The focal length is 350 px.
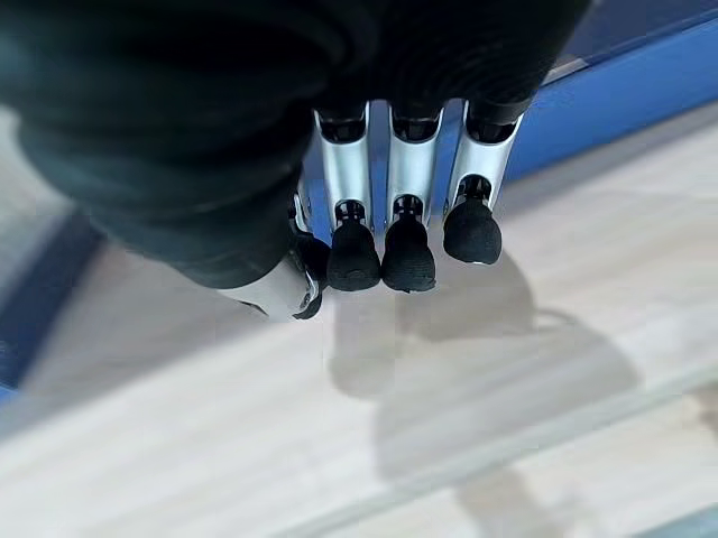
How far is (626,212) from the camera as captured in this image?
0.641 ft

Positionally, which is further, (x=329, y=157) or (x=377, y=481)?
(x=377, y=481)

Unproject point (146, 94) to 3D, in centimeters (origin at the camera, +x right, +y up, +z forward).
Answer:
(-2.3, 2.2, 4.0)

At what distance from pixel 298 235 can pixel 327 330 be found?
0.359 feet

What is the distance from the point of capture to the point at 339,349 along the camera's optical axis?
8.25 inches

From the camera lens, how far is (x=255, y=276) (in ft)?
0.27

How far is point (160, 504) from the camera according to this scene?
184 mm

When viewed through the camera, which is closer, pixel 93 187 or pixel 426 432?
pixel 93 187

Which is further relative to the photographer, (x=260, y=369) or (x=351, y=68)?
(x=260, y=369)

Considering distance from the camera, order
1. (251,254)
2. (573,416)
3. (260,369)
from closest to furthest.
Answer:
(251,254)
(573,416)
(260,369)

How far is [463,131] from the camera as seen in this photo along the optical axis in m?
0.11

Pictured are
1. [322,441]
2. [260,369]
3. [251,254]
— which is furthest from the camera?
[260,369]

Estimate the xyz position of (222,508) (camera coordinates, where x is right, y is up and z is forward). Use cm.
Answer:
(-5.8, -10.7, 17.0)

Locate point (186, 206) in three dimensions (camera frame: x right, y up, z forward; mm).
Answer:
(-24, 12, 54)

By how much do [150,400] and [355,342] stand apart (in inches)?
5.71

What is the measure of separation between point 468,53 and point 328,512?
6.62 inches

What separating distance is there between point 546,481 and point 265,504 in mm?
147

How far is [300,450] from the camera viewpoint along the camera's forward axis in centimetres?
17.6

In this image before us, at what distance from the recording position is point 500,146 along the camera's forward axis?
112 millimetres

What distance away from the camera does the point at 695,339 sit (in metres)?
0.14

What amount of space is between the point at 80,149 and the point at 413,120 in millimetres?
86

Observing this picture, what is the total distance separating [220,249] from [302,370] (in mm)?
156

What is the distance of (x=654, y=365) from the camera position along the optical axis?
5.64 inches
